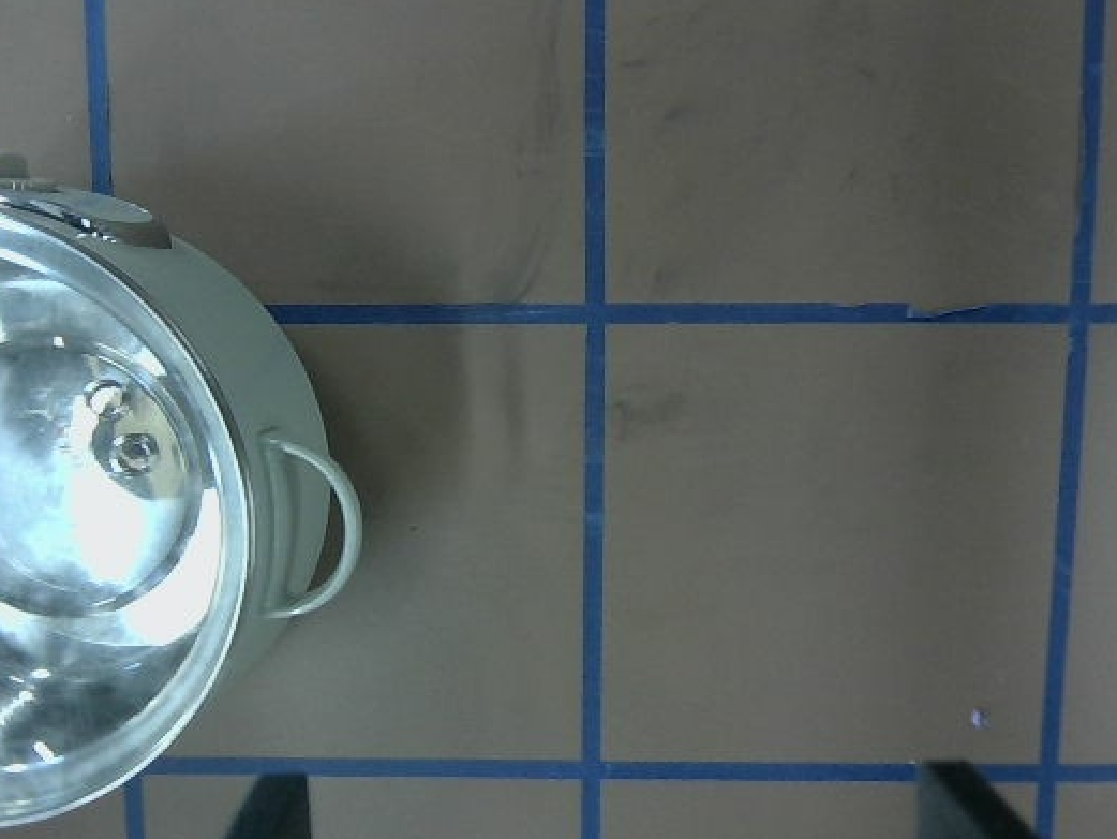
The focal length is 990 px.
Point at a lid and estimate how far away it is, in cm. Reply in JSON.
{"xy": [43, 501], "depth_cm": 45.8}
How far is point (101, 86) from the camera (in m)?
0.484
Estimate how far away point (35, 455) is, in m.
0.455
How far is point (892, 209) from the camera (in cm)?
48.1
